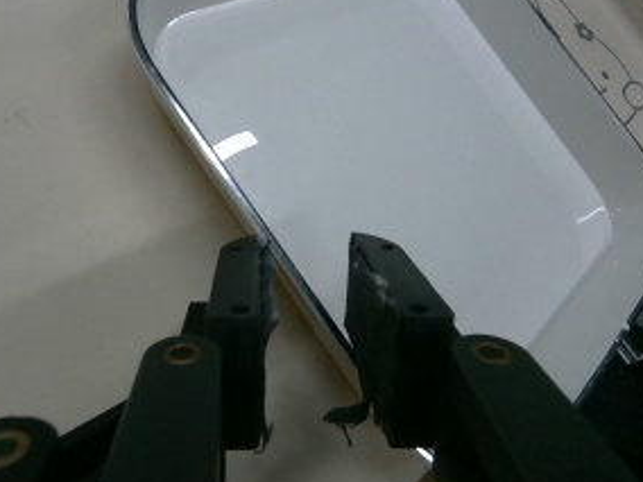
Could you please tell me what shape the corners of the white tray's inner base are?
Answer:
The corners of its inner base are rounded.
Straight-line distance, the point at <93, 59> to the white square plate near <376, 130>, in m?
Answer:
Approximately 0.087 m.
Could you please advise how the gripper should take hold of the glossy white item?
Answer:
Grasp it by its rim.
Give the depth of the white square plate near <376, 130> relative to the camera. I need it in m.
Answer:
The depth is 0.162 m.
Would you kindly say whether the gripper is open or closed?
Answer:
It is open.
